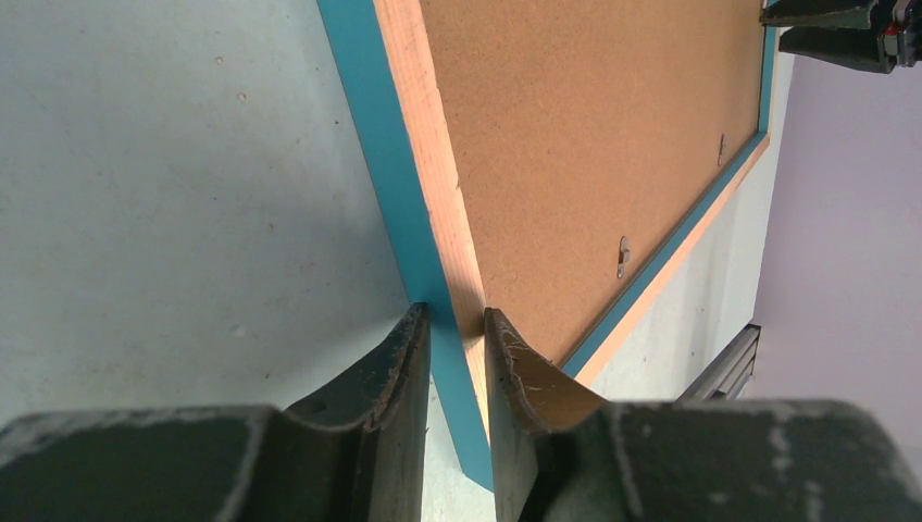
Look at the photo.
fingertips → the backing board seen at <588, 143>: 11.2 cm.
